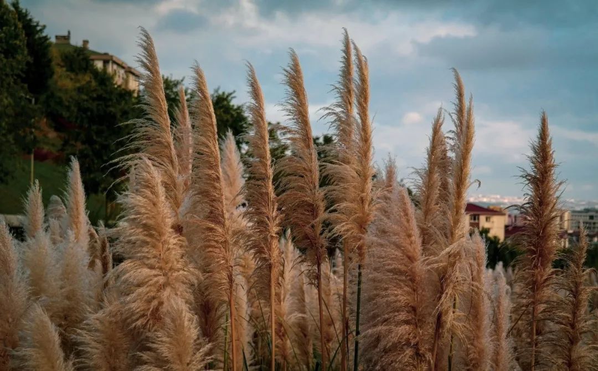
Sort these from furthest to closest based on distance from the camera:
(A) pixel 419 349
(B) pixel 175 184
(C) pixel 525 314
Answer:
(C) pixel 525 314 > (B) pixel 175 184 > (A) pixel 419 349

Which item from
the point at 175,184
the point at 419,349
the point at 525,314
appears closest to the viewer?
the point at 419,349

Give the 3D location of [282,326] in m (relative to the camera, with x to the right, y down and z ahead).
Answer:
(-0.17, 1.43, 6.37)

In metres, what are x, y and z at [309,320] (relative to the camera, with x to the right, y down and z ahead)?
(0.11, 1.43, 6.65)

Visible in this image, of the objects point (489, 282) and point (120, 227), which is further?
point (489, 282)

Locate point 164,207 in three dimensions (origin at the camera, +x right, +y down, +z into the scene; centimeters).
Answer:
(-91, 15, 425)

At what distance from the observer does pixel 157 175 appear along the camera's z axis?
4.26 meters

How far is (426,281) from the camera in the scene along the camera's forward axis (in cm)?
404

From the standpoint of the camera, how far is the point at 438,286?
4.01m

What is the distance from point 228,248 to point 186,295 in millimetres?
439

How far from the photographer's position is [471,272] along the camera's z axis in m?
4.58

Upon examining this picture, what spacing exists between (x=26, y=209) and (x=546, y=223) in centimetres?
529

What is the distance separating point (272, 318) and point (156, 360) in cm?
95

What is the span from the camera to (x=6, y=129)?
28.6m

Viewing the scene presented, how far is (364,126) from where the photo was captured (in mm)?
4793

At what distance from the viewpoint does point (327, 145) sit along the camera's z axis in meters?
5.06

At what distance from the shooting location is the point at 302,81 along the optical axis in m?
4.80

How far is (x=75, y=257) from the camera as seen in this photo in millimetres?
5090

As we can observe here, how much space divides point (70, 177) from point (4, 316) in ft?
8.32

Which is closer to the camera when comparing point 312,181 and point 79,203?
point 312,181

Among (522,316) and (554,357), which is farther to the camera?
(522,316)

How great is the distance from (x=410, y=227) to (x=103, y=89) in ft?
91.3

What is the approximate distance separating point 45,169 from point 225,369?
146 ft
